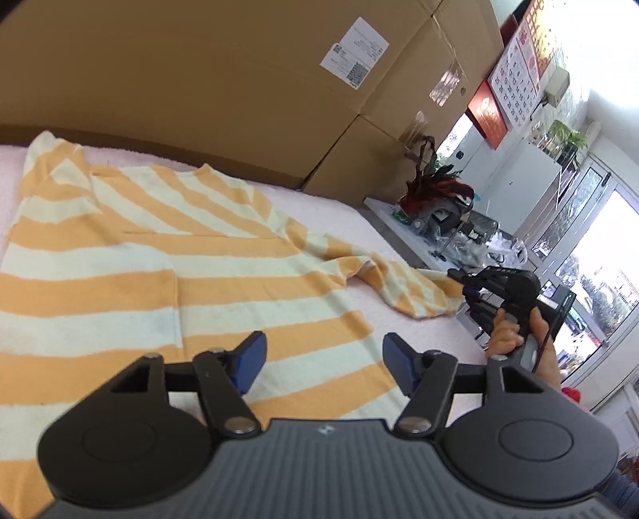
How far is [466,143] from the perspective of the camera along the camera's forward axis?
2.458 feet

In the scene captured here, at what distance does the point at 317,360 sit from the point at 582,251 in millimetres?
2274

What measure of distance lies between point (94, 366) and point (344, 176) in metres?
0.490

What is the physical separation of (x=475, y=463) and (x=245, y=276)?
20.8cm

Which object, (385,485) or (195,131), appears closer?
(385,485)

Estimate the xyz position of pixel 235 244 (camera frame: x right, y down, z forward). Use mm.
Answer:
(-81, -18, 250)

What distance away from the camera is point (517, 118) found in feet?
2.370

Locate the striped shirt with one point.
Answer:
[199,275]

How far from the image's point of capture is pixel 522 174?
914mm

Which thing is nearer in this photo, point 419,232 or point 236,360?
point 236,360

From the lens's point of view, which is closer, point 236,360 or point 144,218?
point 236,360

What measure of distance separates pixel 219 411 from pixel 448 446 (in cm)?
5.5

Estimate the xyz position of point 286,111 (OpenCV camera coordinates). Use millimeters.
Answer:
(-57, -204, 356)

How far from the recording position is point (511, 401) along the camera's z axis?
0.063 m

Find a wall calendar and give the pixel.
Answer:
(519,72)

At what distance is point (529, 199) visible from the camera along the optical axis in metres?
0.907

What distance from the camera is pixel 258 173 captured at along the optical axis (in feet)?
1.372

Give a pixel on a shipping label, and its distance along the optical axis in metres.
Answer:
[355, 62], 0.339 metres

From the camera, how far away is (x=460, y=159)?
0.784 meters

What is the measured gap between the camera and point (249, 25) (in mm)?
236
